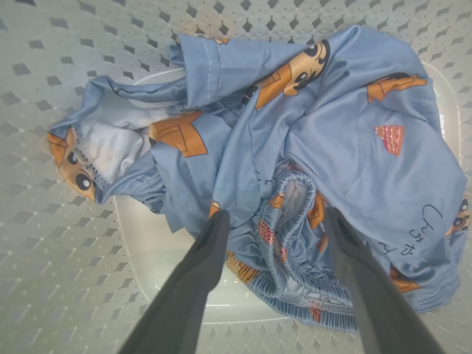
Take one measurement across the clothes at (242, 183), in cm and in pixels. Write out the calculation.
Actual size ~ 22.2 cm
Endpoints: (78, 192), (463, 172)
Size in pixels = sqrt((463 - 78)**2 + (192 - 172)**2) = 386 px
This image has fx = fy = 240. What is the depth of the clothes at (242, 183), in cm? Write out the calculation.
Distance = focal length * actual size / size in pixels = 240 * 22.2 / 386 = 13.8 cm
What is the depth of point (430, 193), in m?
0.15
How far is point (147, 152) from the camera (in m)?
0.13
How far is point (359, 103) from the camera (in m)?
0.13
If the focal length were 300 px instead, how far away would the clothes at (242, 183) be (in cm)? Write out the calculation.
Distance = focal length * actual size / size in pixels = 300 * 22.2 / 386 = 17.3 cm
